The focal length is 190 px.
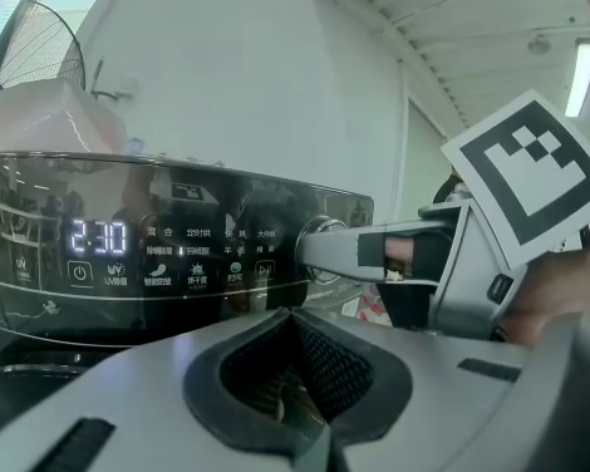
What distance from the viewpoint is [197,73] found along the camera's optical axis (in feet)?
1.954

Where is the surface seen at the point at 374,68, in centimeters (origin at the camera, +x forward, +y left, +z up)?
(114.0, -66.5, 133.3)

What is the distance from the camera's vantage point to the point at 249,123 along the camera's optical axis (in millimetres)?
787

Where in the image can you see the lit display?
(96, 236)

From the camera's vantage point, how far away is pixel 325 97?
970 mm

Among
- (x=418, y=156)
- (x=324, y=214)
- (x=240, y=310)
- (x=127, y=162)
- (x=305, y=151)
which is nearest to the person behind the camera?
(x=127, y=162)

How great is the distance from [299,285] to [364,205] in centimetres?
12.9

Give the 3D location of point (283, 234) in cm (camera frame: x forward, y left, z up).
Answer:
(16.1, 1.0, 0.2)

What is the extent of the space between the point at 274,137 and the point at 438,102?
2.600 meters

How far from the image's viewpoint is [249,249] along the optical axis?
145 mm

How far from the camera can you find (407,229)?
9.0 centimetres

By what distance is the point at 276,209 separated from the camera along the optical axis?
0.504 feet

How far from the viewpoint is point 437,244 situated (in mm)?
83

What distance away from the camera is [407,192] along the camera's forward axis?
6.245 ft

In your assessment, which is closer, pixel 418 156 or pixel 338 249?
pixel 338 249

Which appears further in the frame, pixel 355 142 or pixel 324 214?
pixel 355 142

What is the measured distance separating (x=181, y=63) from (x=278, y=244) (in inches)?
37.69

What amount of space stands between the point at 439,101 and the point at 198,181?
3.179 m
